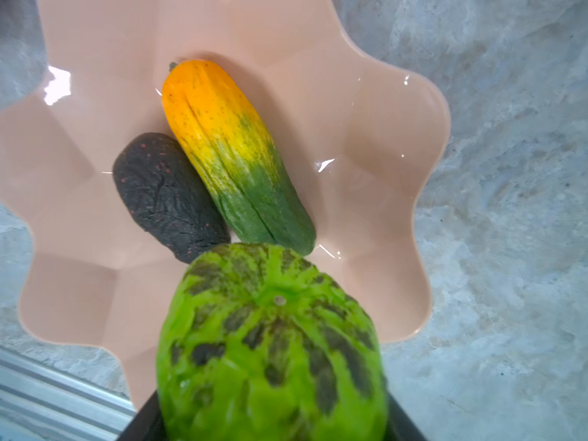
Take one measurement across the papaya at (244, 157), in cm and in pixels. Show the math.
Actual size ≈ 4.6 cm
Endpoints: (204, 182), (273, 140)
Size in pixels = √((273 - 204)² + (182 - 140)²) = 81 px
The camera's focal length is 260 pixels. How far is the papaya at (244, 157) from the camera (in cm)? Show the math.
Depth = focal length · actual size / size in pixels = 260 · 4.6 / 81 = 14.8 cm
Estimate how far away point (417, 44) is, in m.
0.17
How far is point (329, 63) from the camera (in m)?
0.14
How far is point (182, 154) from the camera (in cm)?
15.2
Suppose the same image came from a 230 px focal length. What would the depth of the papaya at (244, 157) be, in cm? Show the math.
Depth = focal length · actual size / size in pixels = 230 · 4.6 / 81 = 13.1 cm
